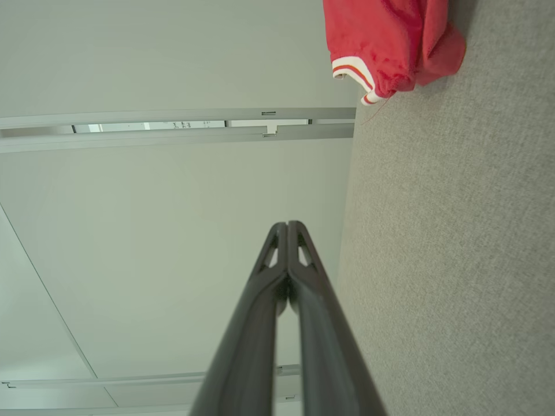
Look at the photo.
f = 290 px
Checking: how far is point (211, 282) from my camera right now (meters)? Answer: That's 0.948 meters.
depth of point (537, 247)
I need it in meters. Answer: That's 0.135 meters.
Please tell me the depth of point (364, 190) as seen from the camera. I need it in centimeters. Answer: 35.8 centimeters, roughly.
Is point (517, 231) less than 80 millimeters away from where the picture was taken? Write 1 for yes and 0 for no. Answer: 0
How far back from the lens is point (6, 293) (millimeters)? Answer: Somewhere near 906 millimeters.
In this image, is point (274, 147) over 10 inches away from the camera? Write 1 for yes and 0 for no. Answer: 1
